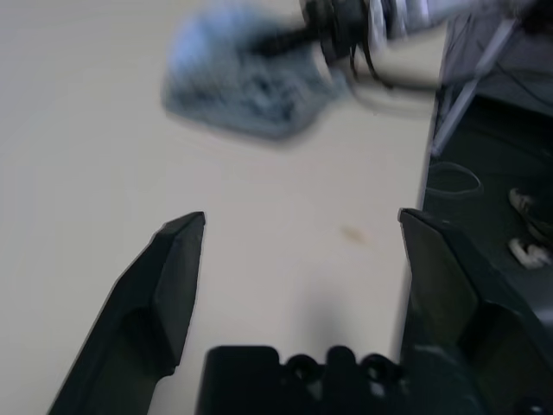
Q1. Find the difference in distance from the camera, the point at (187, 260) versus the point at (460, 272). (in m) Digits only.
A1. 0.021

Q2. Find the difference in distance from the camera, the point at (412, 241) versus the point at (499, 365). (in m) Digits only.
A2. 0.040

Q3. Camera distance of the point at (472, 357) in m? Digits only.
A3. 0.082

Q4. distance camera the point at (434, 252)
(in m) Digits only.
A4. 0.101

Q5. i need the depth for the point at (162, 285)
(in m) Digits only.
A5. 0.087

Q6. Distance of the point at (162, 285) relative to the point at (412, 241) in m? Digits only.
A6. 0.081

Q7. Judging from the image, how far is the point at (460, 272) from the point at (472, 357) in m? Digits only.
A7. 0.020

